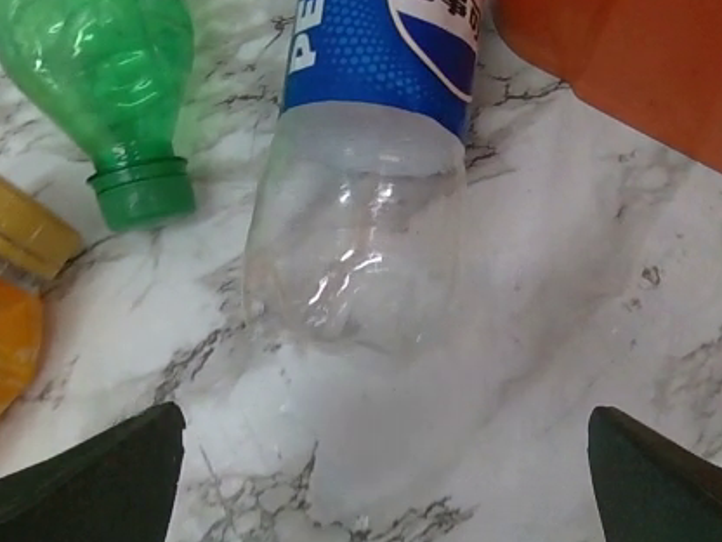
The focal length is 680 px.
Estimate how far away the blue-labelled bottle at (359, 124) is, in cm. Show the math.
Physical span ~ 5.3 cm
Edges: (281, 116), (463, 135)
Apparent span = sqrt((463 - 281)**2 + (135 - 116)**2) = 183 px
Depth = focal length * physical span / apparent span = 680 * 5.3 / 183 = 19.7 cm
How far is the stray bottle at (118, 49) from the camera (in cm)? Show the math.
Physical span ~ 5.6 cm
Edges: (16, 81), (192, 26)
Apparent span = sqrt((192 - 16)**2 + (81 - 26)**2) = 184 px
Depth = focal length * physical span / apparent span = 680 * 5.6 / 184 = 20.7 cm
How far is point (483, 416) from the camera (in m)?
0.236
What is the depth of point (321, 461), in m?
0.235
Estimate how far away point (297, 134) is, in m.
0.191
